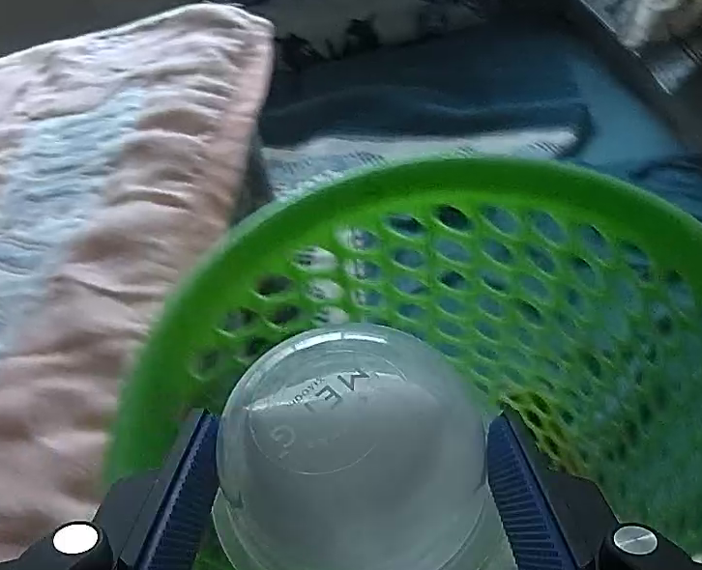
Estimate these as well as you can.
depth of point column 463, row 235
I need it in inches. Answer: 11
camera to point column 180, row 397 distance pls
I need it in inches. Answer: 9
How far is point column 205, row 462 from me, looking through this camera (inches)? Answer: 4
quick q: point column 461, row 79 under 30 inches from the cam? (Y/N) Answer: N
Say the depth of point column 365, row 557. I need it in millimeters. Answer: 117
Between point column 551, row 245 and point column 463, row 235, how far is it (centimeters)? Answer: 4
